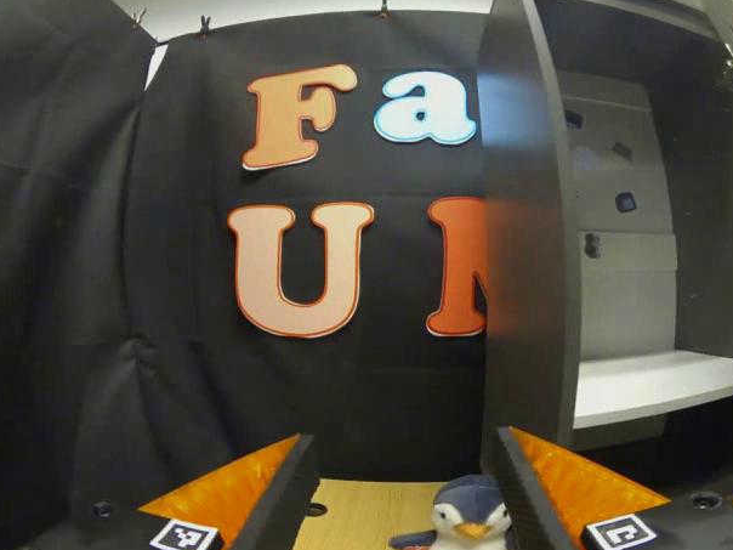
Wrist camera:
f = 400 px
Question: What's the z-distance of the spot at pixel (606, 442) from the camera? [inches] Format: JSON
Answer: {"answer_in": 20.4}

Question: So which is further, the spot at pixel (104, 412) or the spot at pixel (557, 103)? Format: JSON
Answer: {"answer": "spot at pixel (104, 412)"}

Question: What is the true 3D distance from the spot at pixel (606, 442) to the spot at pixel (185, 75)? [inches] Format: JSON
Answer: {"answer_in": 54.0}

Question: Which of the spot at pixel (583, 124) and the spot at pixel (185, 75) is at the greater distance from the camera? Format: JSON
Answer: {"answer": "spot at pixel (185, 75)"}

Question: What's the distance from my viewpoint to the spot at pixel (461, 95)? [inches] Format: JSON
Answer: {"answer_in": 31.7}

